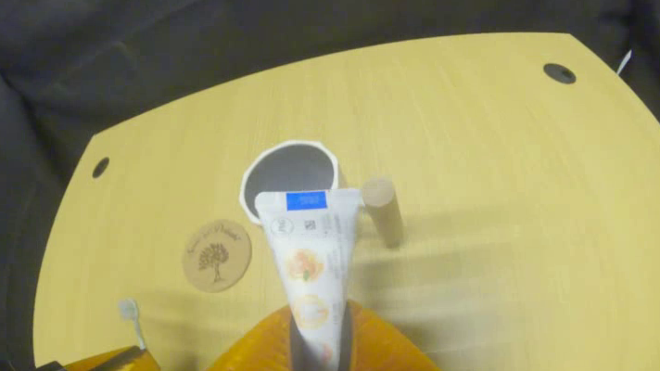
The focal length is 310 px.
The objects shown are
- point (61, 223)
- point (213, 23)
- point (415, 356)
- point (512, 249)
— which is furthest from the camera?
point (213, 23)

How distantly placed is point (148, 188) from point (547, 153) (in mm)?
510

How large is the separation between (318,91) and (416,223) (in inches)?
10.53

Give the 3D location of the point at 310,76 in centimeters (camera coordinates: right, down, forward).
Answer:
(-2.7, -19.8, 45.9)

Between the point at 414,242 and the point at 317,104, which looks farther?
the point at 317,104

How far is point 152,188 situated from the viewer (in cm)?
37.6

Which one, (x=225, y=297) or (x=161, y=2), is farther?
(x=161, y=2)

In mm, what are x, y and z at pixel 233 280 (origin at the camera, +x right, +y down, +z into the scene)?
(-92, 102, 268)

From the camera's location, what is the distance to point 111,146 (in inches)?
19.17

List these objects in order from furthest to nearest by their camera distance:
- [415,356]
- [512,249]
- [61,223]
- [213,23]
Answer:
[213,23]
[61,223]
[512,249]
[415,356]

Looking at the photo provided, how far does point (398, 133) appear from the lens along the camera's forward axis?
345 millimetres

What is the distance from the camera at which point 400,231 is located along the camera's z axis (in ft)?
0.731

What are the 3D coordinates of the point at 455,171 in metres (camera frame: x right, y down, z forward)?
(0.129, -0.019, 0.295)

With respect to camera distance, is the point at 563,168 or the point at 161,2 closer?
the point at 563,168

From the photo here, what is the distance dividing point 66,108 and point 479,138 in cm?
108.4

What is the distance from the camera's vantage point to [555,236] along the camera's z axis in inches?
8.84

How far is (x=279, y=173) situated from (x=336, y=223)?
11.6 cm

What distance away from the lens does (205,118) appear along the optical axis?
1.482 feet

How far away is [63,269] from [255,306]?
348 millimetres

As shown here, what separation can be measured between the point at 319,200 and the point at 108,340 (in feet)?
1.142

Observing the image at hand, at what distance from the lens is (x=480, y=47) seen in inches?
16.67

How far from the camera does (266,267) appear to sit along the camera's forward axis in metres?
0.275

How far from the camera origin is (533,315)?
0.191 m
